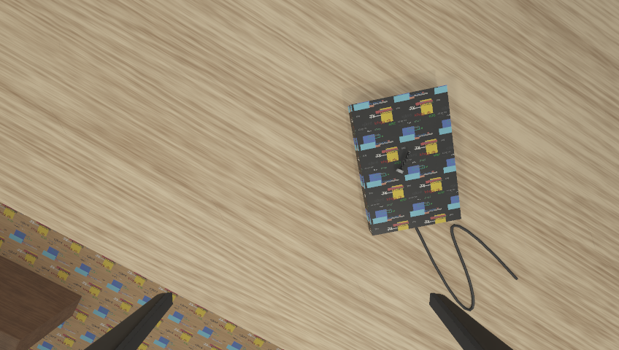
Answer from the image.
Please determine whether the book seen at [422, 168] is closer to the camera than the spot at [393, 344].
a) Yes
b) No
a
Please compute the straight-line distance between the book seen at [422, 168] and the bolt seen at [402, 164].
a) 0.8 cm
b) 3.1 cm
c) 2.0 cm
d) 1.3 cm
b
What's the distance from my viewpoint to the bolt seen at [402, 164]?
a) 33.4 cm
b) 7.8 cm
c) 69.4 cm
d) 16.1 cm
a
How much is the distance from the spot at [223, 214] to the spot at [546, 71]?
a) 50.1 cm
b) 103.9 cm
a
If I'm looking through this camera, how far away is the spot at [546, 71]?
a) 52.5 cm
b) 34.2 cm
b
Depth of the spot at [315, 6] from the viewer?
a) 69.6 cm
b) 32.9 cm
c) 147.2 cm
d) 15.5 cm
b
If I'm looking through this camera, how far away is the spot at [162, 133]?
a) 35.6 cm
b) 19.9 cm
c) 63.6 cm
a
